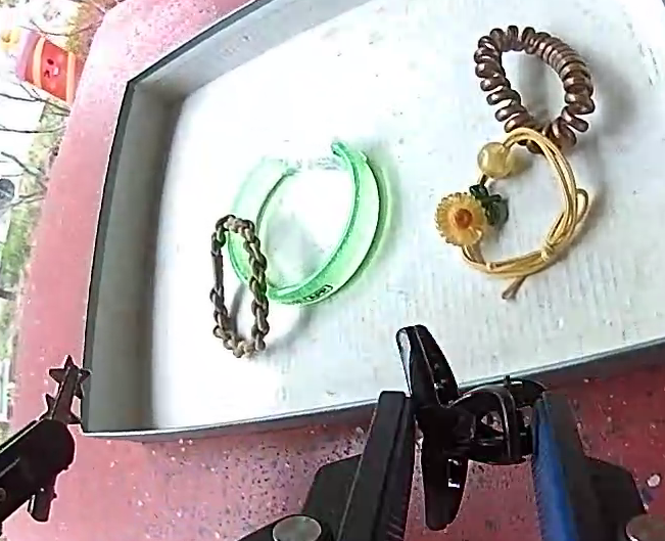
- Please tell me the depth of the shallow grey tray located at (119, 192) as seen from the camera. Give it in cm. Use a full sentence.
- Judging by eye, the shallow grey tray located at (119, 192) is 34.3cm from the camera.
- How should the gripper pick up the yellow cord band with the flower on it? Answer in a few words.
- Gently pinch the cord, avoiding the flower.
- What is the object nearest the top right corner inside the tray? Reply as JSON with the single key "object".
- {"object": "brown spiral hair tie"}
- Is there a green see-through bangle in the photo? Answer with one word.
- Yes
